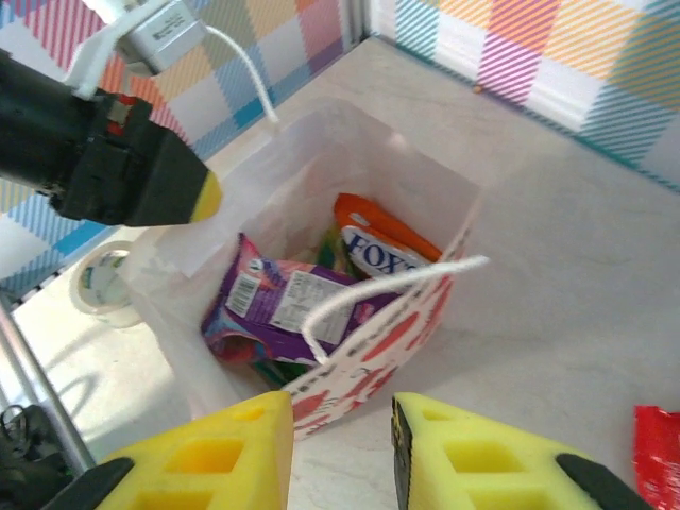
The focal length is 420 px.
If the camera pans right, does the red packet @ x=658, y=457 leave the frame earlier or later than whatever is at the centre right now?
Later
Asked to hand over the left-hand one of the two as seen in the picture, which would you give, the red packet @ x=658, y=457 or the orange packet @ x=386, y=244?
The orange packet
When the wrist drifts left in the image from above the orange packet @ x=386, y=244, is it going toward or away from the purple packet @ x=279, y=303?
Toward
